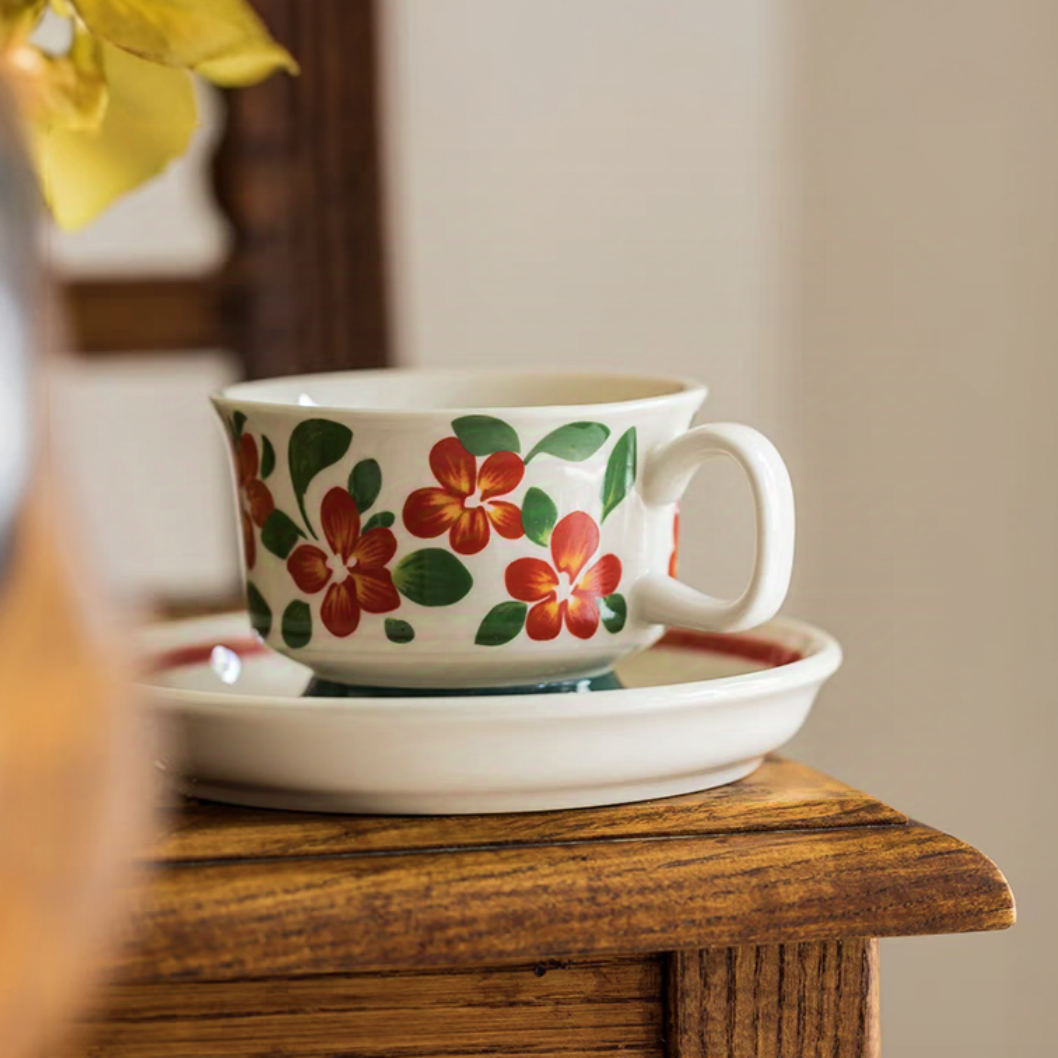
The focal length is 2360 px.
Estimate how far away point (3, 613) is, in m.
0.26
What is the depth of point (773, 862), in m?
0.45
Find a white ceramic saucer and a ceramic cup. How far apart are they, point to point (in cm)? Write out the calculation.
White ceramic saucer: at (477, 738), depth ≈ 45.5 cm
Ceramic cup: at (482, 521), depth ≈ 49.0 cm
Offset in the image plane ≈ 4.2 cm
Depth offset = 49.0 - 45.5 = 3.5 cm
Straight-line distance = sqrt(offset in the image plane^2 + depth offset^2) = sqrt(4.2^2 + 3.5^2) = 5.5 cm
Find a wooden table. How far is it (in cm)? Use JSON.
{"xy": [538, 925], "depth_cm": 43.1}
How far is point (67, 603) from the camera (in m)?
0.26
